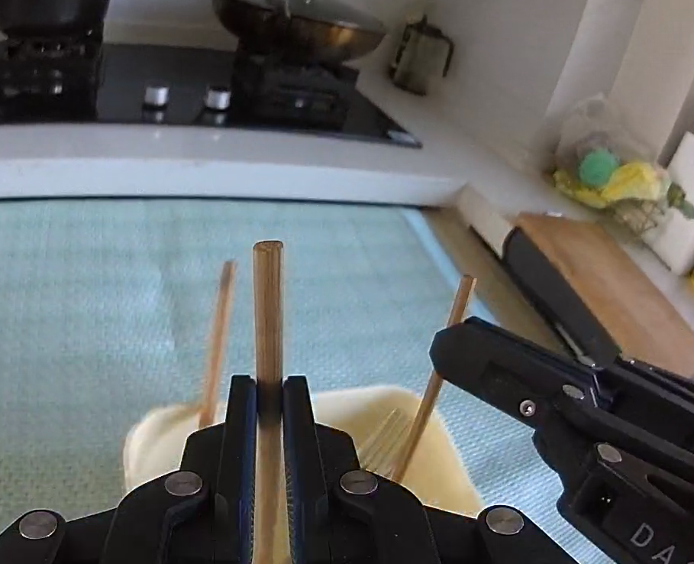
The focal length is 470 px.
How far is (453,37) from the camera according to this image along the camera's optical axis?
3.198 feet

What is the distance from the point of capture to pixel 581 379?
0.126 metres

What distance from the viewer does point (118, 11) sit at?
2.567 feet

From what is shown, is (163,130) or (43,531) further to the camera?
(163,130)

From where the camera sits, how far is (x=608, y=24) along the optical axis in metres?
0.706

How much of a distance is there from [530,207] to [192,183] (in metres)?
0.509

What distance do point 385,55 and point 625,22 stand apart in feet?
1.971

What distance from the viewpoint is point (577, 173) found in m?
0.792

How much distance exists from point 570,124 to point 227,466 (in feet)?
2.978

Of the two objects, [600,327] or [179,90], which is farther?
[179,90]

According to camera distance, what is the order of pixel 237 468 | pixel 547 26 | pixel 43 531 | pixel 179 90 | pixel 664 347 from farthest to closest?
pixel 547 26, pixel 179 90, pixel 664 347, pixel 237 468, pixel 43 531

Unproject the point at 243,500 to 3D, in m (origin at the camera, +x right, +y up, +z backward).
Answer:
(-0.016, -0.037, -0.072)

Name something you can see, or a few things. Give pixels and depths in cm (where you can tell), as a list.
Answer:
- wooden chopstick (216, 335)
- cream bin (443, 452): 23.3 cm
- metal fork (383, 438): 25.0 cm

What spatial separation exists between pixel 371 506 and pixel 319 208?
0.546 meters

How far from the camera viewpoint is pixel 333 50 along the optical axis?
67.5 cm

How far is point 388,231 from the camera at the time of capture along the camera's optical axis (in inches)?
24.28

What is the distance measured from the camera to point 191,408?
204 millimetres

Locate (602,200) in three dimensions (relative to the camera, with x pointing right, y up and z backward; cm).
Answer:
(46.5, 13.9, -75.1)
